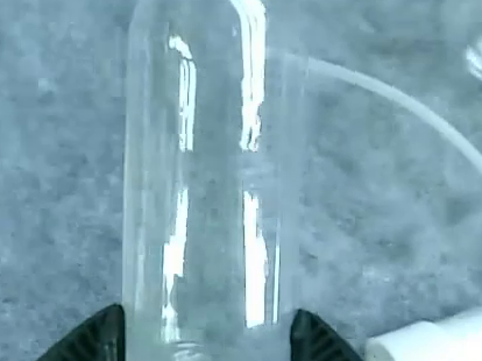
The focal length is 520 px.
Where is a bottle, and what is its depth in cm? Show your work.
Location: (214, 105)
Endpoints: (124, 172), (299, 177)
Span in the image = sqrt((299 - 124)**2 + (177 - 172)**2) = 175 px
True span ~ 4.9 cm
Depth = focal length * true span / span in the image = 520 * 4.9 / 175 = 14.6 cm
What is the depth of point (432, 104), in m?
0.15
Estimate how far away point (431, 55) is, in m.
0.16
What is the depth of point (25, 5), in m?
0.15
